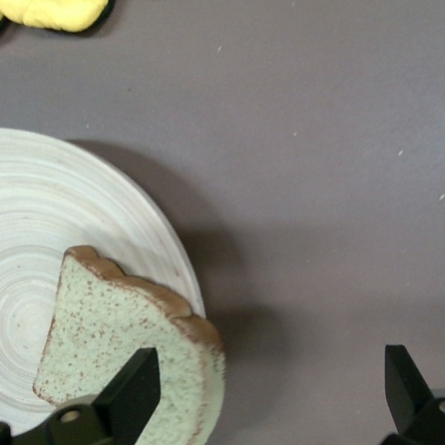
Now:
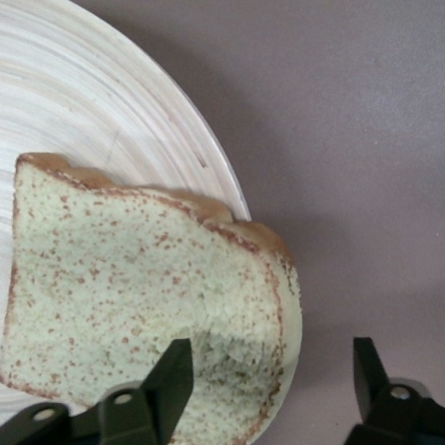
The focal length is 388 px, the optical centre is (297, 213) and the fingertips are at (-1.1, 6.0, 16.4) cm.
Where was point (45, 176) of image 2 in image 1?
[80, 266]
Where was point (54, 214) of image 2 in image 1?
[82, 290]
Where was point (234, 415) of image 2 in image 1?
[172, 444]
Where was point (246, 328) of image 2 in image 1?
[184, 389]
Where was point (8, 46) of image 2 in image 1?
[69, 181]
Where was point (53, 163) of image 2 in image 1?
[86, 255]
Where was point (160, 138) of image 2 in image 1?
[153, 251]
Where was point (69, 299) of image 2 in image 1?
[84, 346]
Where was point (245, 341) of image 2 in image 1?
[183, 397]
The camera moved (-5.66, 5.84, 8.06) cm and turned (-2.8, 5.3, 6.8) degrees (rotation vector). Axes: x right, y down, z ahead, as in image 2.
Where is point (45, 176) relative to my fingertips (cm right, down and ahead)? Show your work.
Match in image 1: (80, 266)
Lens distortion: small
Corrected for the turn = (80, 266) rotated by (2.8, -5.3, -6.8) degrees = (39, 278)
Disparity in y = 278 − 176 = 102 px
Pixels from centre = 278 − 213 = 65 px
Depth = (focal length × move down − pixels from centre × move ahead) / disparity = (388 × 5.84 − 65 × 8.06) / 102 = (2265.92 − 523.9) / 102 = 1742.02 / 102 = 17.1 cm
Right of the camera = (x − centre x) × depth / focal length = (45 − 297) × 17.1 / 388 = -11.1 cm
Down from the camera = (y − centre y) × depth / focal length = (176 − 213) × 17.1 / 388 = -1.6 cm
From the fingertips = (right, down, depth) − fingertips = (-11.1, -1.6, 17.1) − (-1.1, 6.0, 16.4) = (-10.0, -7.6, 0.7) cm
If I closed now, would that point be between the fingertips? no
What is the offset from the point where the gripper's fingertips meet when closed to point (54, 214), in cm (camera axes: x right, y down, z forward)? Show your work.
Match in image 1: (82, 290)
Lens distortion: small
Corrected for the turn = (82, 290) rotated by (2.8, -5.3, -6.8) degrees = (45, 302)
Disparity in y = 302 − 214 = 88 px
Pixels from centre = 302 − 213 = 89 px
Depth = (focal length × move down − pixels from centre × move ahead) / disparity = (388 × 5.84 − 89 × 8.06) / 88 = (2265.92 − 717.34) / 88 = 1548.58 / 88 = 17.6 cm
Right of the camera ≈ -11.2 cm
Down from the camera ≈ 0.0 cm
From the fingertips = (right, down, depth) − fingertips = (-11.2, 0.0, 17.6) − (-1.1, 6.0, 16.4) = (-10.1, -6.0, 1.2) cm
If I closed now, would that point be between the fingertips? no
